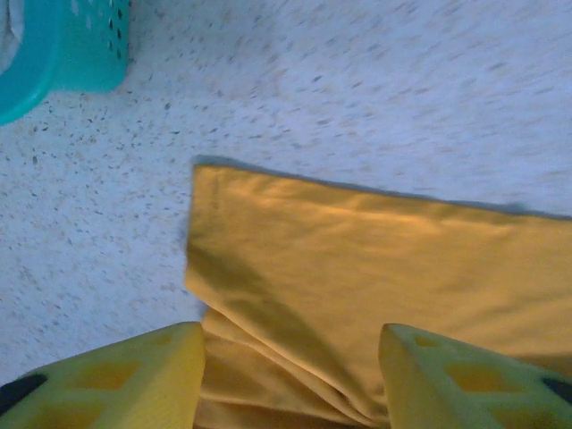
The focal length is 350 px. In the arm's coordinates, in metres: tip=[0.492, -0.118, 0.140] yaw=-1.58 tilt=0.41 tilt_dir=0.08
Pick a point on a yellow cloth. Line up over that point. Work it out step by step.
Yellow cloth: pixel (300, 268)
Spot straight below the gripper: (300, 257)
Gap right in the image ≈ 0.000 m
Gap up in the image ≈ -0.007 m
Image right, in the arm's axes = (cos(yaw), sin(yaw)) = (cos(-1.58), sin(-1.58)) = (-0.009, -1.000)
Image up, in the arm's axes = (-sin(yaw), cos(yaw)) = (1.000, -0.009)
Move = gap right × image right + gap up × image up = 0.000 × (-0.009, -1.000) + (-0.007) × (1.000, -0.009) = (-0.007, 0.000) m
Goal = tip + move = (0.492, -0.118) + (-0.007, 0.000) = (0.485, -0.118) m
Length of the move = √((-0.007)² + 0.000²) = 0.007 m
Already lined up (within 0.02 m)? 0.007 < 0.02, so yes
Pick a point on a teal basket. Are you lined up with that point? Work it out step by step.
Teal basket: pixel (72, 49)
Spot straight below the gripper: (300, 257)
Gap right in the image ≈ -0.091 m
Gap up in the image ≈ 0.098 m
Image right, in the arm's axes = (cos(yaw), sin(yaw)) = (cos(-1.58), sin(-1.58)) = (-0.009, -1.000)
Image up, in the arm's axes = (-sin(yaw), cos(yaw)) = (1.000, -0.009)
Move = gap right × image right + gap up × image up = -0.091 × (-0.009, -1.000) + 0.098 × (1.000, -0.009) = (0.099, 0.090) m
Goal = tip + move = (0.492, -0.118) + (0.099, 0.090) = (0.591, -0.028) m
Length of the move = √(0.099² + 0.090²) = 0.134 m
Lined up (within 0.02 m)? 0.134 ≥ 0.02, so no
